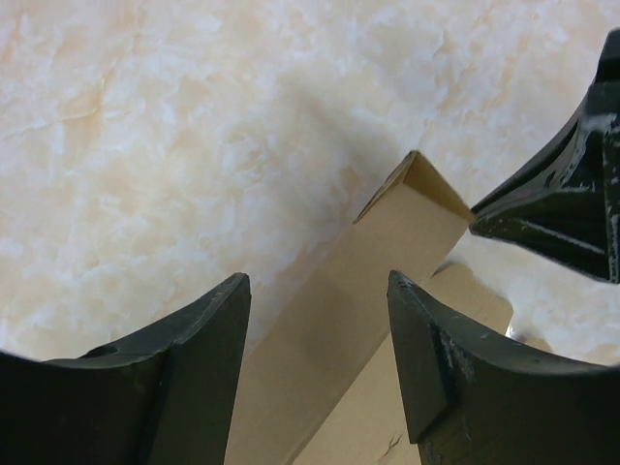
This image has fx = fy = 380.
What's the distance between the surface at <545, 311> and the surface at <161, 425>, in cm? Approx. 30.6 centimetres.
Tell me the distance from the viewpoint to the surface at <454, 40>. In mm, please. Approx. 312 millimetres.
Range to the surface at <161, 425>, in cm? Approx. 6.8 centimetres.
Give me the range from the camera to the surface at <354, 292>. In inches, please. Approx. 7.4 inches.
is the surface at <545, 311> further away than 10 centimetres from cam Yes.
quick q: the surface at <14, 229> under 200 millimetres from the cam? No.
